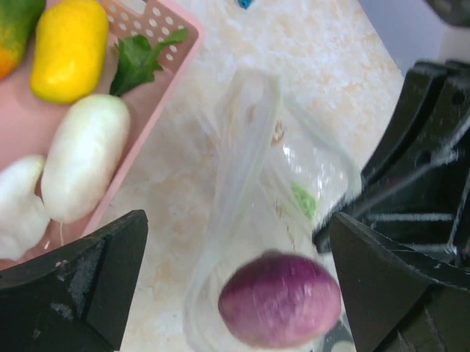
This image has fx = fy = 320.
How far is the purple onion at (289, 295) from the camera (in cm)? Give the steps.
Real size ~ 6.8 cm
Endpoints: (230, 331), (329, 273)
Size in pixels = sqrt((329 - 230)**2 + (331 - 273)**2) = 115 px
Depth = focal length * real size / size in pixels = 320 * 6.8 / 115 = 18.9 cm
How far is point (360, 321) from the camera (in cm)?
11.0
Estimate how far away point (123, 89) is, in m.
0.329
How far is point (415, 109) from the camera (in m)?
0.180
